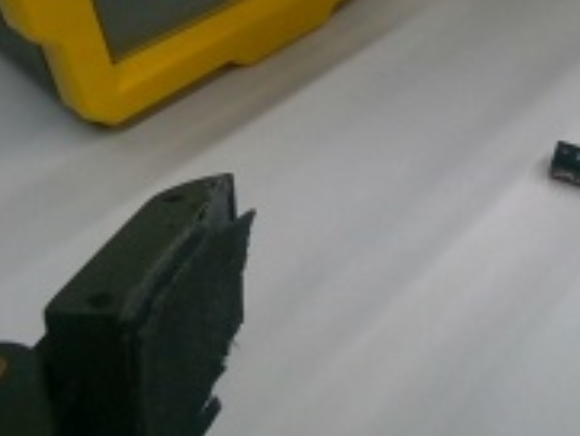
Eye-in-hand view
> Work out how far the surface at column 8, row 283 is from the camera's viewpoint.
25.7 centimetres.
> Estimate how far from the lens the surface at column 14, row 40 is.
30.1 centimetres.
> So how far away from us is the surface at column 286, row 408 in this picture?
21.6 centimetres.
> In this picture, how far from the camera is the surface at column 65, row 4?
24.9 centimetres.
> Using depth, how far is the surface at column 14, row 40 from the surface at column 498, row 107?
20.4 centimetres.
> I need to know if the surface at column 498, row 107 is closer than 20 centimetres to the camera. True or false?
False.
